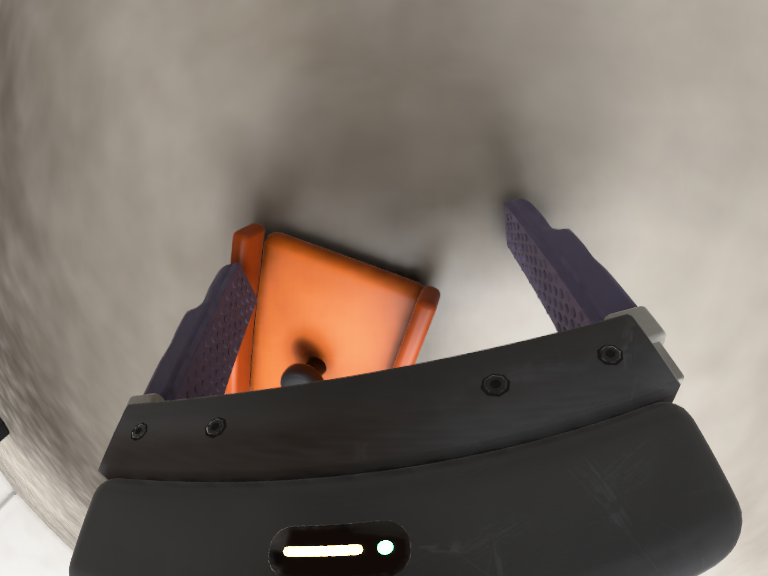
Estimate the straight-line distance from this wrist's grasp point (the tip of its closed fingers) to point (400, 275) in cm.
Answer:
2.5

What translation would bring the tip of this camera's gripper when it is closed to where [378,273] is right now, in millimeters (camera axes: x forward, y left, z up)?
(13, -2, -8)

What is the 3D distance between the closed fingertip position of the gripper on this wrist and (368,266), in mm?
16

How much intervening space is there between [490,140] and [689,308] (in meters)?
0.121

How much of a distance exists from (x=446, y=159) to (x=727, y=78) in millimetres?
132

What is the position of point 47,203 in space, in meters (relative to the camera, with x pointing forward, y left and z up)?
(0.228, 0.279, 0.070)

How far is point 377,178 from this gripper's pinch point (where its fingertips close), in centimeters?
3.2

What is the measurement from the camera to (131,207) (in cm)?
20.1

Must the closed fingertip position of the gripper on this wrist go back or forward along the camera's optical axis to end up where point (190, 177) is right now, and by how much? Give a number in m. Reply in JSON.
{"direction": "forward", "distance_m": 0.029}

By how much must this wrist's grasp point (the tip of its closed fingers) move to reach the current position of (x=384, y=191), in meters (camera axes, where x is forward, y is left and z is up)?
(0.007, -0.005, 0.026)

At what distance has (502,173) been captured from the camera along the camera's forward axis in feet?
0.469

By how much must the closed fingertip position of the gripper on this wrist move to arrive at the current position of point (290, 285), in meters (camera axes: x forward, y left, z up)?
(0.024, 0.039, -0.013)

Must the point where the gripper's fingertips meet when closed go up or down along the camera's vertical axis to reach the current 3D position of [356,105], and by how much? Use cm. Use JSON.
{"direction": "up", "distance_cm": 6.1}

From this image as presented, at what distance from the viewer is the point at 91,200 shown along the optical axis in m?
0.210

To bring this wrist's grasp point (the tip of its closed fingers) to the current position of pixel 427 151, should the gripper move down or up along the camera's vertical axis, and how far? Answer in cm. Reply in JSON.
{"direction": "up", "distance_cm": 4.0}

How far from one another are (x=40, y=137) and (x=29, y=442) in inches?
34.30

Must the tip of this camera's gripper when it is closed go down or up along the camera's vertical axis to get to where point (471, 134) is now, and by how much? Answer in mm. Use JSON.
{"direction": "up", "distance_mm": 46}

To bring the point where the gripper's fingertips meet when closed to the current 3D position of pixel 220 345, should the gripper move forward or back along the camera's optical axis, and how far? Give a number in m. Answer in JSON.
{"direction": "back", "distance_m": 0.030}

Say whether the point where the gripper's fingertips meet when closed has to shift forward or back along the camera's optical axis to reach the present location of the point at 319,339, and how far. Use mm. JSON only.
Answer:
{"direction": "forward", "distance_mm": 32}

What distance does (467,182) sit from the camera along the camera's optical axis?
0.487ft
